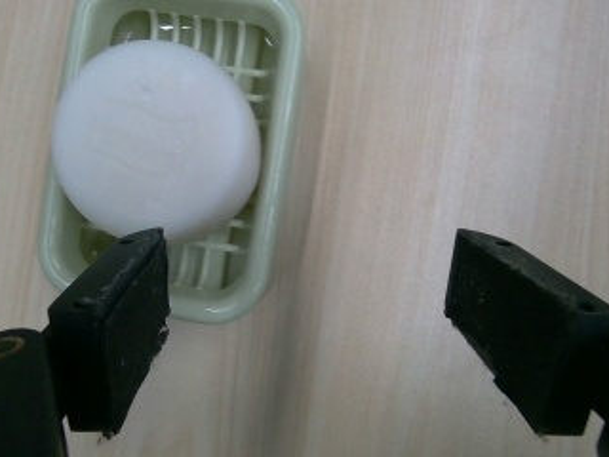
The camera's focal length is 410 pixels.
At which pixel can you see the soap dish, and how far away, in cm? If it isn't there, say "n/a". 278,191, 14.3 cm
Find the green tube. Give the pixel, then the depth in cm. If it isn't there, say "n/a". n/a
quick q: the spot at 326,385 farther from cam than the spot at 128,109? Yes
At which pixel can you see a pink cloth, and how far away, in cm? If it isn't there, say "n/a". n/a
